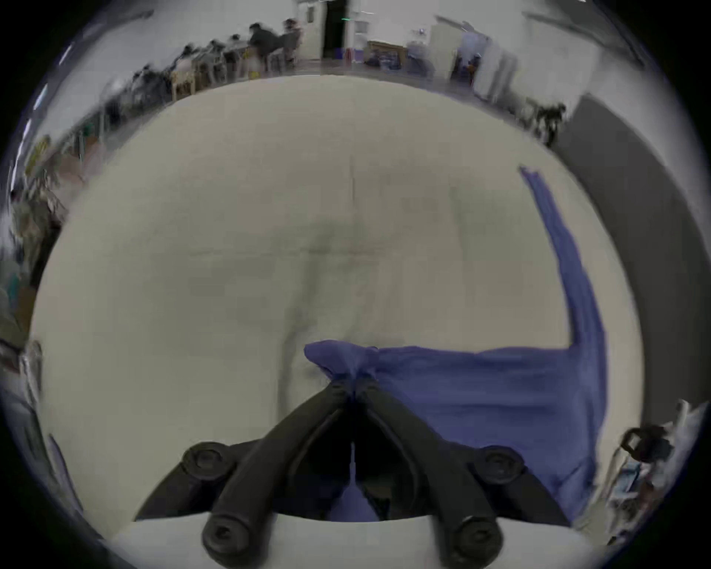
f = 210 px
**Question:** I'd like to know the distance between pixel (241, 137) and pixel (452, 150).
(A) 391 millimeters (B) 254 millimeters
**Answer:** A

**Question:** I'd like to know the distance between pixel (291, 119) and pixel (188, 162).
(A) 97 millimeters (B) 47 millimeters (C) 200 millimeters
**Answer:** C

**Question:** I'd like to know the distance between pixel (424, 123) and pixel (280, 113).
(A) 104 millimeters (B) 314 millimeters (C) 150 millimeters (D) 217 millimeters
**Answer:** B

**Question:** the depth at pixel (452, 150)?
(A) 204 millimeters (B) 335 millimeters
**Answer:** B

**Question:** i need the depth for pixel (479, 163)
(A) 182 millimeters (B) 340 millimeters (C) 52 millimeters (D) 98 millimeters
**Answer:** B

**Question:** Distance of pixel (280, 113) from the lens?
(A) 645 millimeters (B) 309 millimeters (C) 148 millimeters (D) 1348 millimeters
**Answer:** B

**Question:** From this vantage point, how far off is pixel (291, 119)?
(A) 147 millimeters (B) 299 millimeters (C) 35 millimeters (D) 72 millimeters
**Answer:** B

